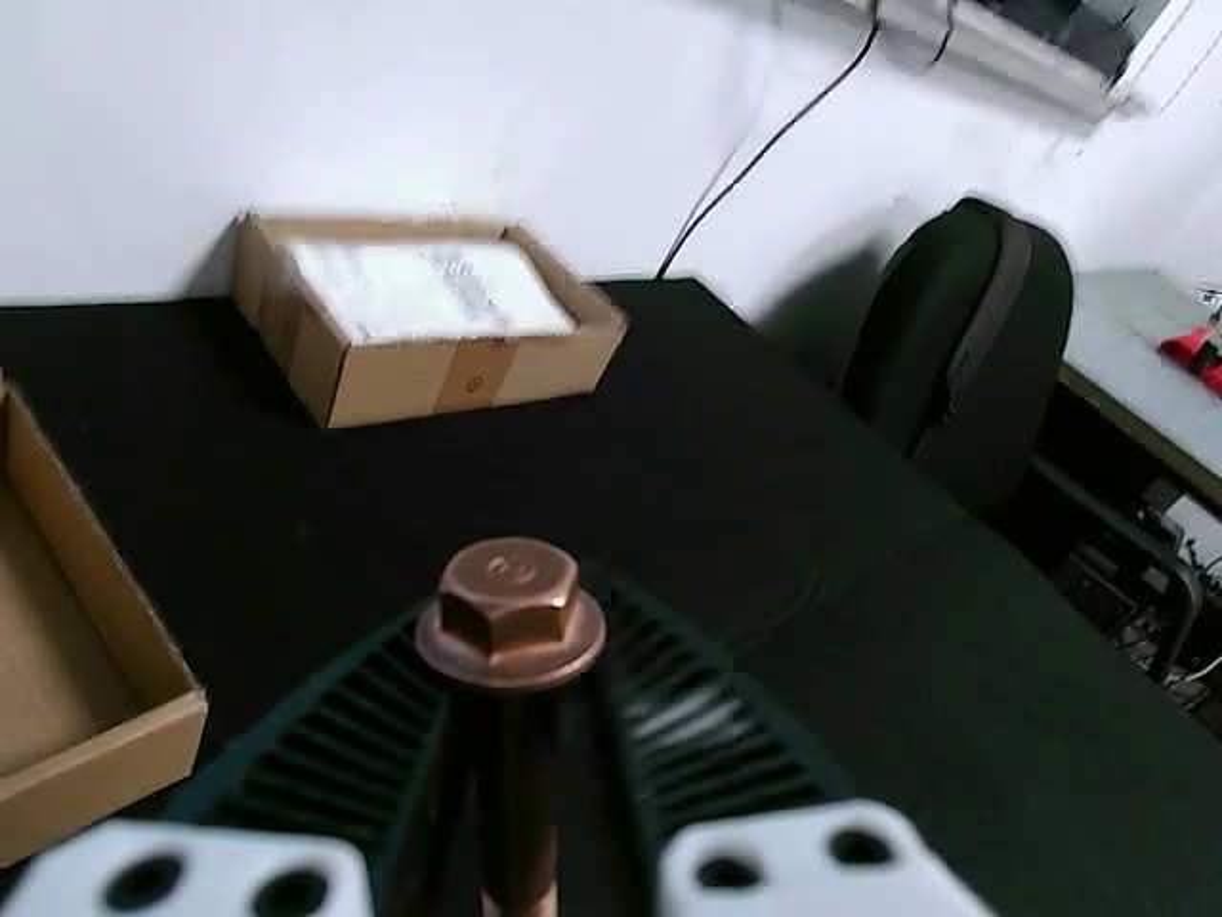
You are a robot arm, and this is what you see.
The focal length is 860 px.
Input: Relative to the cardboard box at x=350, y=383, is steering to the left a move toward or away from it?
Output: Toward
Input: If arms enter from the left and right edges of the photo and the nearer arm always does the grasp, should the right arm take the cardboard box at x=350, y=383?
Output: No
